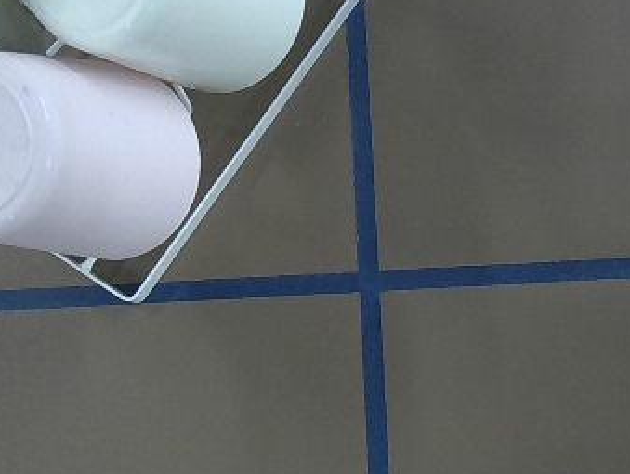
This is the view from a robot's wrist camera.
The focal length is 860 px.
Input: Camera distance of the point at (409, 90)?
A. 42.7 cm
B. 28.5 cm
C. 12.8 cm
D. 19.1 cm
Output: A
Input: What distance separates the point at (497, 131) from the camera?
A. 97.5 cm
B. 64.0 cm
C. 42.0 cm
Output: C
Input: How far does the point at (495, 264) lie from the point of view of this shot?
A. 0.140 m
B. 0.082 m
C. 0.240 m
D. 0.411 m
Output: D
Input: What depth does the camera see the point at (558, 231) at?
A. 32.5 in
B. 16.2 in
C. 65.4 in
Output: B
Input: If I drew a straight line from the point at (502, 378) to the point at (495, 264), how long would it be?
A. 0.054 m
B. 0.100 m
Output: A
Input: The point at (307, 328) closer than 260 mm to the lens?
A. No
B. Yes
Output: A
